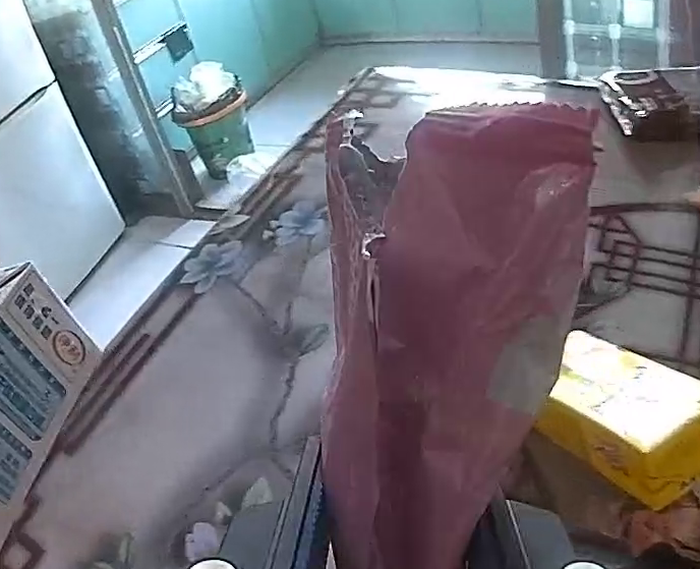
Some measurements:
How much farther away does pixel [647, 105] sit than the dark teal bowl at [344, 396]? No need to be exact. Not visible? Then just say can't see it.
can't see it
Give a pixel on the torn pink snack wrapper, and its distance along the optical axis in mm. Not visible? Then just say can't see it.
[452, 354], 86 millimeters
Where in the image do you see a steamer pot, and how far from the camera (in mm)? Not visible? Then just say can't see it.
can't see it
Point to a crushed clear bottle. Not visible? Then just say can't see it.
can't see it
